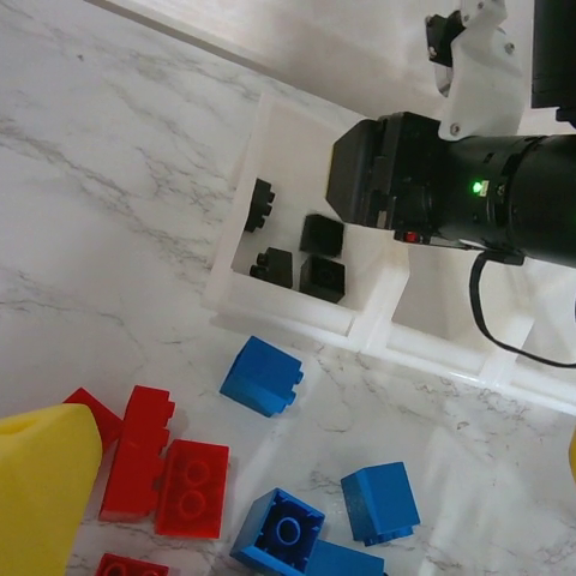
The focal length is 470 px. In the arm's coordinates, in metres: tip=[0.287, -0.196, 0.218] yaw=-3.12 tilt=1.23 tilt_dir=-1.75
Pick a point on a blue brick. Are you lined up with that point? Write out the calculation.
Blue brick: pixel (276, 539)
Going straight down, the gripper lands at: (143, 560)
Error right in the picture ≈ 0.056 m
Error up in the picture ≈ 0.009 m
Picture right, in the arm's axes = (cos(yaw), sin(yaw)) = (cos(-3.12), sin(-3.12)) = (-1.000, -0.022)
Picture up, in the arm's axes = (-sin(yaw), cos(yaw)) = (0.022, -1.000)
Move = error right × picture right + error up × picture up = 0.056 × (-1.000, -0.022) + 0.009 × (0.022, -1.000) = (-0.056, -0.010) m
Goal = tip + move = (0.287, -0.196) + (-0.056, -0.010) = (0.231, -0.206) m
Length of the move = √((-0.056)² + (-0.010)²) = 0.057 m
Lined up (within 0.02 m)? 0.057 ≥ 0.02, so no
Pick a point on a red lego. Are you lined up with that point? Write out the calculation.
Red lego: pixel (191, 504)
Going straight down, the gripper lands at: (143, 560)
Error right in the picture ≈ 0.015 m
Error up in the picture ≈ 0.025 m
Picture right, in the arm's axes = (cos(yaw), sin(yaw)) = (cos(-3.12), sin(-3.12)) = (-1.000, -0.022)
Picture up, in the arm's axes = (-sin(yaw), cos(yaw)) = (0.022, -1.000)
Move = error right × picture right + error up × picture up = 0.015 × (-1.000, -0.022) + 0.025 × (0.022, -1.000) = (-0.014, -0.025) m
Goal = tip + move = (0.287, -0.196) + (-0.014, -0.025) = (0.273, -0.221) m
Length of the move = √((-0.014)² + (-0.025)²) = 0.029 m
Lined up (within 0.02 m)? 0.029 ≥ 0.02, so no
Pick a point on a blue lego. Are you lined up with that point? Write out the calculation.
Blue lego: pixel (263, 375)
Going straight down, the gripper lands at: (143, 560)
Error right in the picture ≈ 0.042 m
Error up in the picture ≈ 0.102 m
Picture right, in the arm's axes = (cos(yaw), sin(yaw)) = (cos(-3.12), sin(-3.12)) = (-1.000, -0.022)
Picture up, in the arm's axes = (-sin(yaw), cos(yaw)) = (0.022, -1.000)
Move = error right × picture right + error up × picture up = 0.042 × (-1.000, -0.022) + 0.102 × (0.022, -1.000) = (-0.040, -0.103) m
Goal = tip + move = (0.287, -0.196) + (-0.040, -0.103) = (0.247, -0.299) m
Length of the move = √((-0.040)² + (-0.103)²) = 0.110 m
Lined up (within 0.02 m)? 0.110 ≥ 0.02, so no
